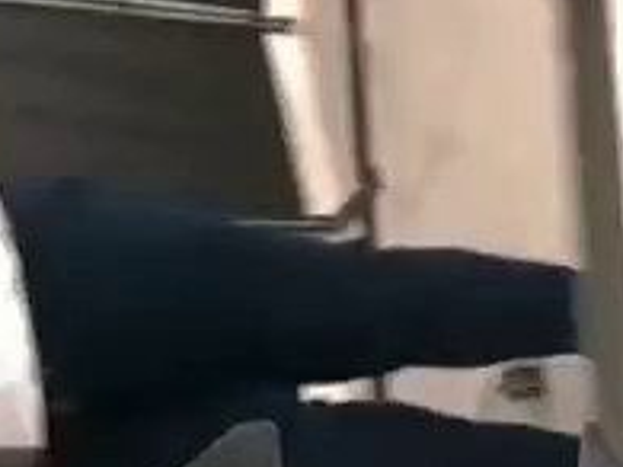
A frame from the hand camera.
Need depth of the spot at (384, 171) from the camera.
A. 1.04 m
B. 2.03 m

B.

Order the spot at (394, 427) and the spot at (209, 49) by distance to the camera: which is closest?
A. the spot at (394, 427)
B. the spot at (209, 49)

A.

From where this photo was taken, how far away is the spot at (123, 68)?
A. 2.23 m
B. 3.45 m

A.

